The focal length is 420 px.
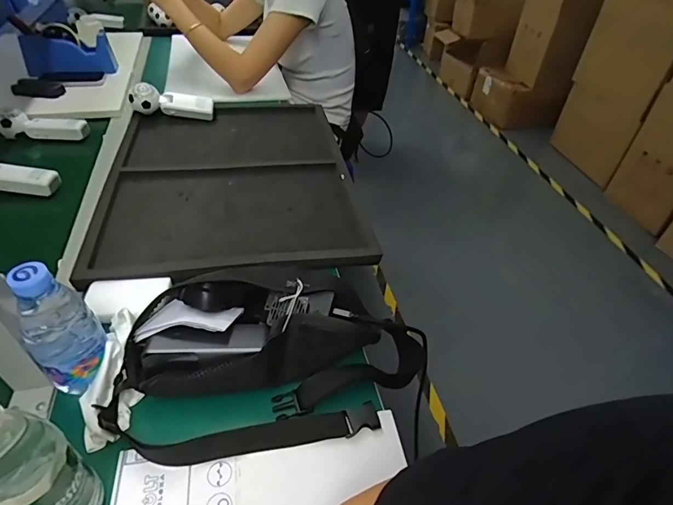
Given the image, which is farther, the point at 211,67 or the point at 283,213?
the point at 211,67

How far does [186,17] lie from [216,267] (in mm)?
776

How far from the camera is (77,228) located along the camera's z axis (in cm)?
65.8

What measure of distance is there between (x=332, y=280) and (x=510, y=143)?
95.05 inches

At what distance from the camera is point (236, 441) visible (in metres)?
0.42

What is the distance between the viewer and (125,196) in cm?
70.6

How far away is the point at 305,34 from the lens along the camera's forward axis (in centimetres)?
108.9

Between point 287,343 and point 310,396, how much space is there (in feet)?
0.21

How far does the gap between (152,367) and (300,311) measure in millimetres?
163

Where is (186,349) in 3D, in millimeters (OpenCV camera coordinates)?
(-155, 100, 430)

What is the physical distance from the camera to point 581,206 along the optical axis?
2126 mm

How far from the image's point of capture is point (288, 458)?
41.7cm

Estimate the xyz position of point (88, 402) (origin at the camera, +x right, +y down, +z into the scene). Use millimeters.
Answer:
(-255, 154, 429)

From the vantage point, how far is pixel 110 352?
44.6cm

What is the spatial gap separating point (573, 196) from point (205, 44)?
197.6cm

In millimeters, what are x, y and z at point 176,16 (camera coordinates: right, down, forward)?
(-389, -572, 1009)

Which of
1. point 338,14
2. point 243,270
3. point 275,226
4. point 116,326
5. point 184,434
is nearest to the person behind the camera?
point 184,434

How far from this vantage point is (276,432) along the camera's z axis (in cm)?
43.4

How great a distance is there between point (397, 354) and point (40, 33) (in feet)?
3.78

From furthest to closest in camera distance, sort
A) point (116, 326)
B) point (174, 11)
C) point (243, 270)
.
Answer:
point (174, 11) → point (243, 270) → point (116, 326)

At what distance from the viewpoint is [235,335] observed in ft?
1.50

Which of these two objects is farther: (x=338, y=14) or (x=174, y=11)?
(x=338, y=14)

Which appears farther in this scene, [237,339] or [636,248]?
[636,248]
